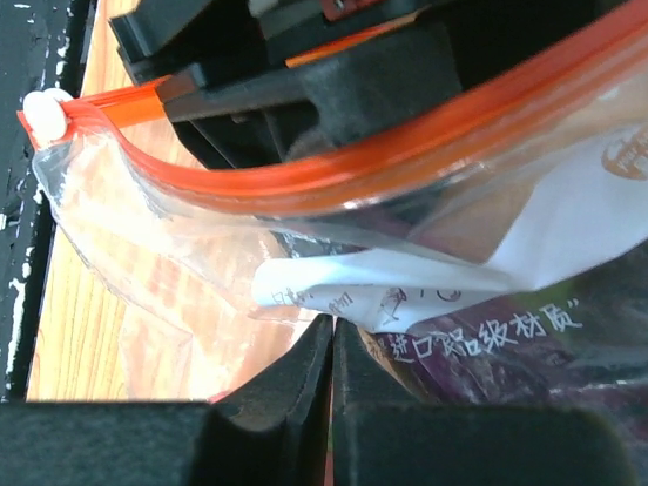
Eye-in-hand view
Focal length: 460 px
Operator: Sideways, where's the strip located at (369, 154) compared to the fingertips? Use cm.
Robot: Right: 0.9 cm
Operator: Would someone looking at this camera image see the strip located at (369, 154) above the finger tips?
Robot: Yes
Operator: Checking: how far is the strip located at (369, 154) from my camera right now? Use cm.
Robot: About 7.8 cm
